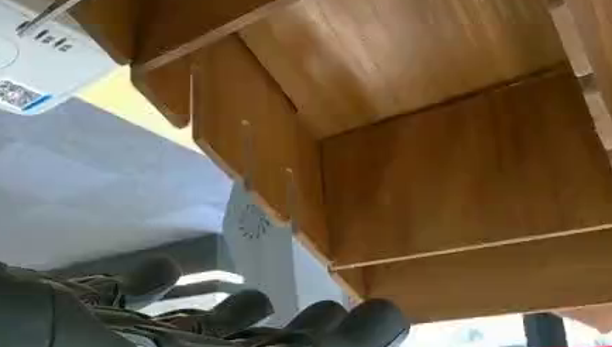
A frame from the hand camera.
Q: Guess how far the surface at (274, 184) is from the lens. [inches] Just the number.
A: 8.0
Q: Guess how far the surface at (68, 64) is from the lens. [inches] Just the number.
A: 9.8
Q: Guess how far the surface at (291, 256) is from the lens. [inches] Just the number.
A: 53.2
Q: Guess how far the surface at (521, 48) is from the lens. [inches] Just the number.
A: 7.7
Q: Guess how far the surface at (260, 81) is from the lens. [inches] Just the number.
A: 8.4
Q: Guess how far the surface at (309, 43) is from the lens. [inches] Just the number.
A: 8.0
